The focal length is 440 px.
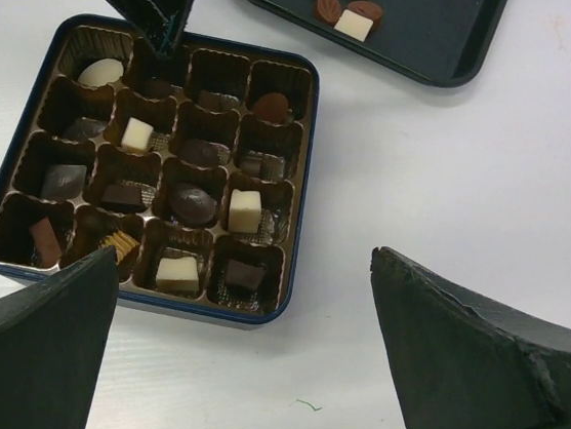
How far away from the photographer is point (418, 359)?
0.368 feet

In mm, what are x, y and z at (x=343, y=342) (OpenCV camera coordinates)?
(39, 87, 309)

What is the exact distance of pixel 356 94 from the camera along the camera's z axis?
378 mm

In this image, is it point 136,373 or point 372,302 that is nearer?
point 136,373

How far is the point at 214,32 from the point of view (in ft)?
1.232

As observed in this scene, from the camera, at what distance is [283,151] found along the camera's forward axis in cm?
31.7

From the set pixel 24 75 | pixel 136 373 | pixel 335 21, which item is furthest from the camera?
pixel 335 21

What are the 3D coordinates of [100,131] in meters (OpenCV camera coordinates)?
(-0.133, -0.059, 0.307)

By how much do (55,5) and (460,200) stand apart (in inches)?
14.71

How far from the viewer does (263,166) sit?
32.1 cm

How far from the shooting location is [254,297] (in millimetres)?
279

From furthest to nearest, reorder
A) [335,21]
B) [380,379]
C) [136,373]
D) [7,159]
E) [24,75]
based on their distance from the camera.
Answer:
[335,21], [24,75], [380,379], [136,373], [7,159]

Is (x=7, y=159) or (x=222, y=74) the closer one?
(x=7, y=159)

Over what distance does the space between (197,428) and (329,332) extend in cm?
10.6

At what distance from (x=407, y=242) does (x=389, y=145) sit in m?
0.082

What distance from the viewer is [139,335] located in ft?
0.939

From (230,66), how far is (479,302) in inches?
10.17

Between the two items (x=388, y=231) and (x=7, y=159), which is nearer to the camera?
(x=7, y=159)

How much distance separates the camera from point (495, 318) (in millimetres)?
90

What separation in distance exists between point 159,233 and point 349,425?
17.4cm

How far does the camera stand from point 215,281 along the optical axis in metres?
0.278

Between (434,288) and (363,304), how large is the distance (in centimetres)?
21.9

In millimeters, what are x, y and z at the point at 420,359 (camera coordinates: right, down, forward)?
(33, 35, 111)
